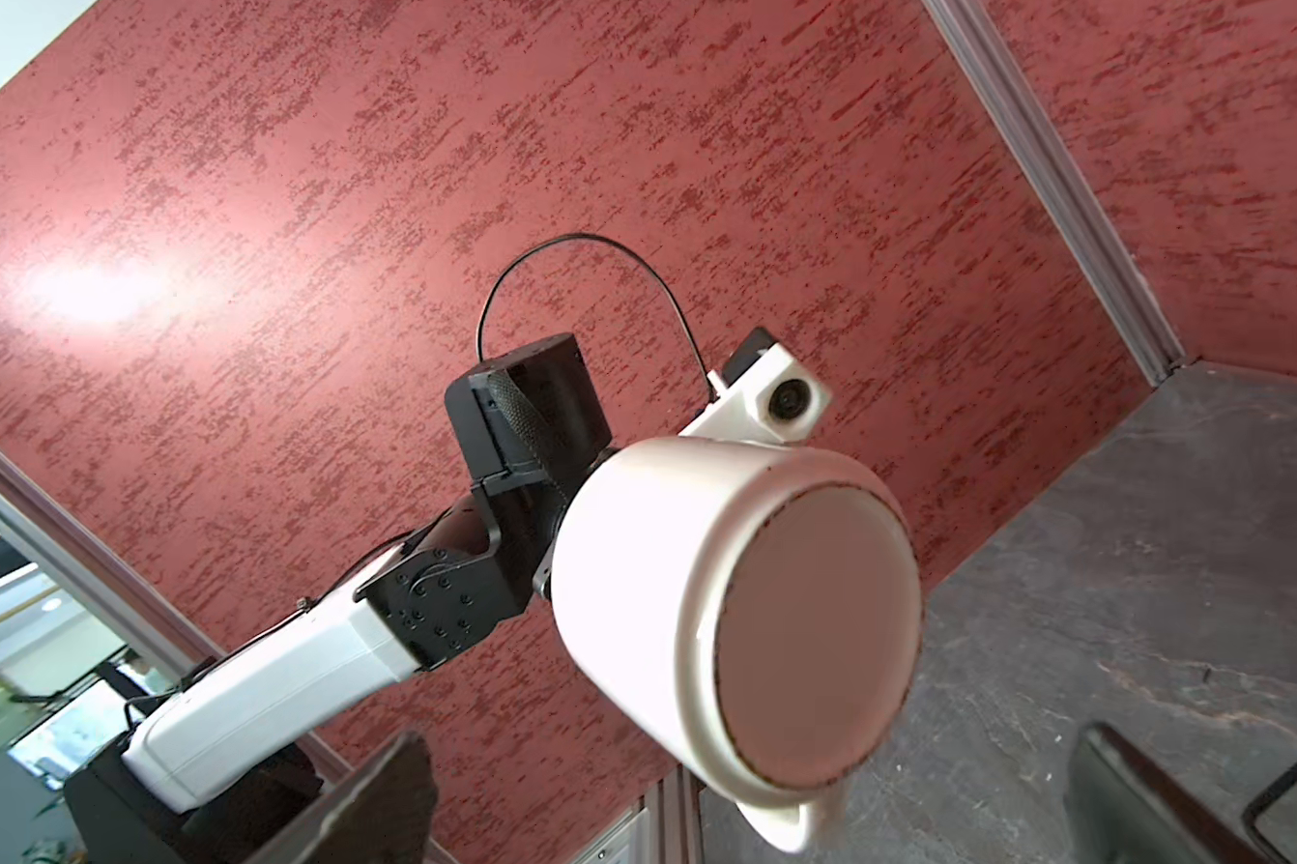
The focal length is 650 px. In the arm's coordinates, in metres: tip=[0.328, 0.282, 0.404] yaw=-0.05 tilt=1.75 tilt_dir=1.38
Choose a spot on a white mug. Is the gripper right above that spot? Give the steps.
White mug: at (749, 640)
Going straight down, the gripper lands: below the image
Gap right in the image ≈ -0.004 m
Gap up in the image ≈ 0.050 m
Image right, in the arm's axes = (cos(yaw), sin(yaw)) = (cos(-0.05), sin(-0.05)) = (0.999, -0.050)
Image up, in the arm's axes = (-sin(yaw), cos(yaw)) = (0.050, 0.999)
Move = gap right × image right + gap up × image up = -0.004 × (0.999, -0.050) + 0.050 × (0.050, 0.999) = (-0.001, 0.050) m
New position = tip + move = (0.328, 0.282) + (-0.001, 0.050) = (0.327, 0.332) m
Distance to move = √((-0.001)² + 0.050²) = 0.050 m
Lined up (within 0.02 m)? 0.050 ≥ 0.02, so no
